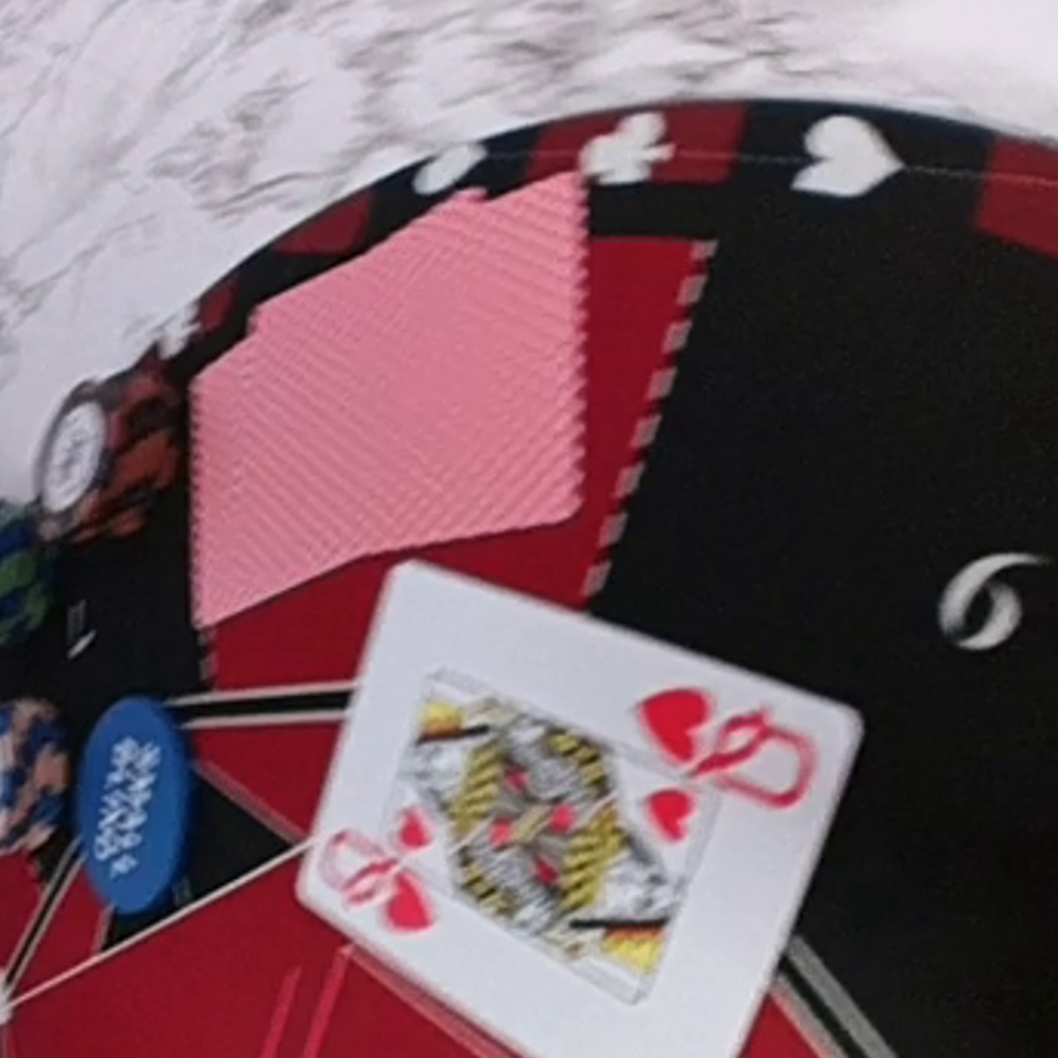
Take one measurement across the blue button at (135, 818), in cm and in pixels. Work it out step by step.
Physical span ≈ 4.7 cm
Opposite edges: (135, 699), (135, 911)
Span in pixels = 911 - 699 = 212 px
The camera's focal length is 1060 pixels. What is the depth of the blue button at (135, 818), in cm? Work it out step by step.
Distance from the camera = focal length × physical span / span in pixels = 1060 × 4.7 / 212 = 23.5 cm
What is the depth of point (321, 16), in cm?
23.5
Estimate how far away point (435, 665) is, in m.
0.175
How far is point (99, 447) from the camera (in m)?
0.236
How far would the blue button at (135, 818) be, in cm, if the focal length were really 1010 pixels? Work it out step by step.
Distance from the camera = focal length × physical span / span in pixels = 1010 × 4.7 / 212 = 22.4 cm
